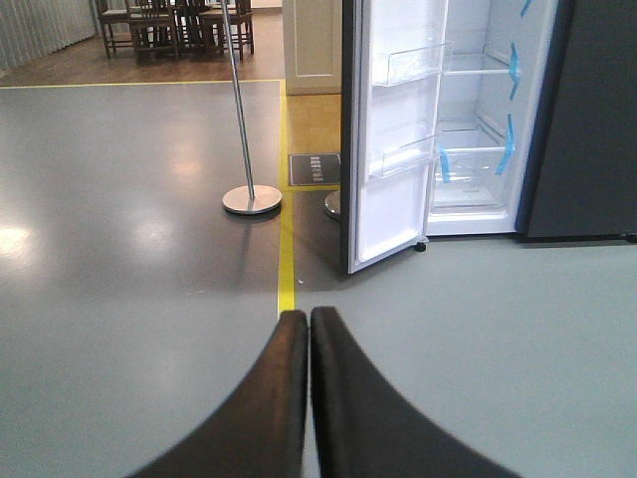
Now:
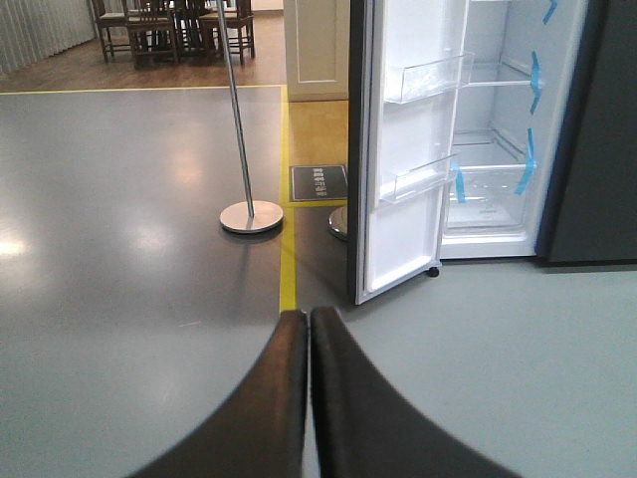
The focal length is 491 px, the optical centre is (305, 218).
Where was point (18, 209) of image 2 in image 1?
[30, 193]
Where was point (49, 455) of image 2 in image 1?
[72, 400]
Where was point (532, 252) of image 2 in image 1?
[512, 229]
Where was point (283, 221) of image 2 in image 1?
[281, 203]
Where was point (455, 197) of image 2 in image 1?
[440, 177]
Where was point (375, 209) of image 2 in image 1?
[365, 184]
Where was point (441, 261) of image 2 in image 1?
[427, 237]
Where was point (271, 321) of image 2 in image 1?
[272, 291]
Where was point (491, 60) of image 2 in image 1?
[475, 51]
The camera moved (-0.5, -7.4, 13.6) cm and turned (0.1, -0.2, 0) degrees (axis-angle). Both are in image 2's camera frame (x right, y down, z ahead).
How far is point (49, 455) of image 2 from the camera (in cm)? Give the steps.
Match in image 1: (72, 400)
Lens distortion: small
With the camera's turn undone = (72, 400) rotated by (-0.1, 0.2, 0) degrees = (74, 401)
Parallax in y = 401 - 455 = -54 px
Pixels from centre = 401 - 218 = 183 px
Depth = (focal length * move down - pixels from centre * move ahead) / parallax = (491 * (-7.4) - 183 * 13.6) / (-54) = (-3633.4 - 2488.8) / (-54) = -6122.2 / (-54) = 113.4 cm
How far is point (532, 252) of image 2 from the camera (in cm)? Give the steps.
Match in image 1: (512, 229)
Lens distortion: small
With the camera's turn undone = (512, 229) rotated by (-0.1, 0.2, 0) degrees = (514, 230)
Parallax in y = 230 - 252 = -22 px
Pixels from centre = 230 - 218 = 12 px
Depth = (focal length * move down - pixels from centre * move ahead) / parallax = (491 * (-7.4) - 12 * 13.6) / (-22) = (-3633.4 - 163.2) / (-22) = -3796.6 / (-22) = 172.6 cm
